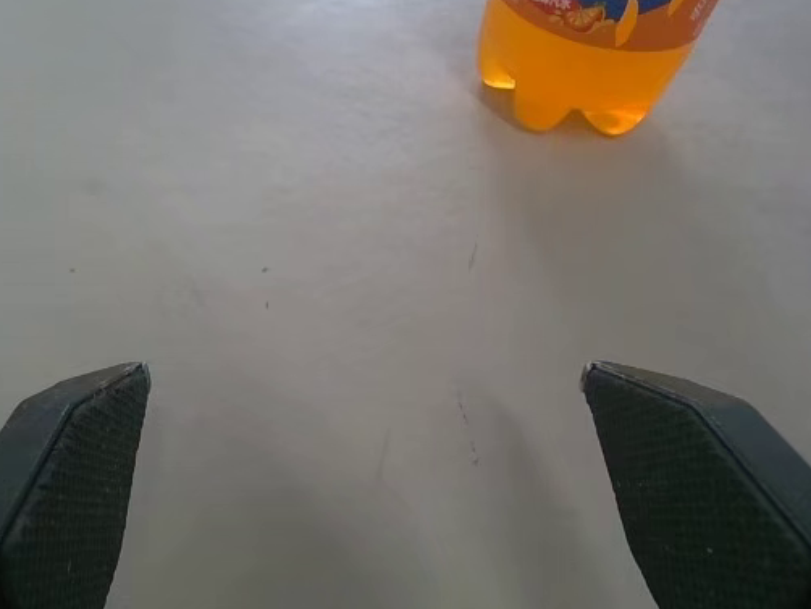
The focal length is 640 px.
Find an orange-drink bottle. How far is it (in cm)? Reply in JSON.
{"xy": [596, 36], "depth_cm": 16.0}
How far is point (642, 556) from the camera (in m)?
0.084
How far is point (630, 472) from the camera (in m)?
0.088
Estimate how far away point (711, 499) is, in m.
0.069
